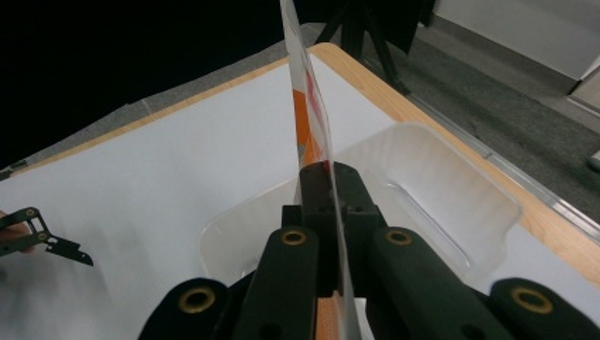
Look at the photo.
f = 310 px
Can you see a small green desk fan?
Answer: No
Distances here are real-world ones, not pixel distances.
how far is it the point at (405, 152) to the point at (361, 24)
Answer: 127.8 centimetres
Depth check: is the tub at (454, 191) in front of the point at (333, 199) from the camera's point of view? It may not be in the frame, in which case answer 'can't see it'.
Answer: No
